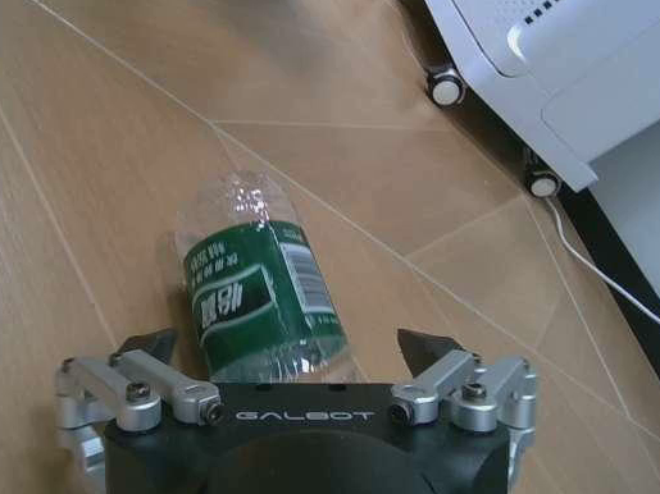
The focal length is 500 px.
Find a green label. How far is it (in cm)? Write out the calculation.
Pixel: (259, 297)
Endpoints: (192, 307), (319, 273)
Apparent size = √((319 − 192)² + (307 − 273)²) = 131 px
Real size ≈ 5.6 cm
Distance = focal length × real size ÷ apparent size = 500 × 5.6 ÷ 131 = 21.4 cm
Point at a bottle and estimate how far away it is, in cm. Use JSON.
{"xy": [267, 324], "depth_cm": 19.4}
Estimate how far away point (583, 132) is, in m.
0.79
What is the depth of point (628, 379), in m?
0.67
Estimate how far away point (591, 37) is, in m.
0.69
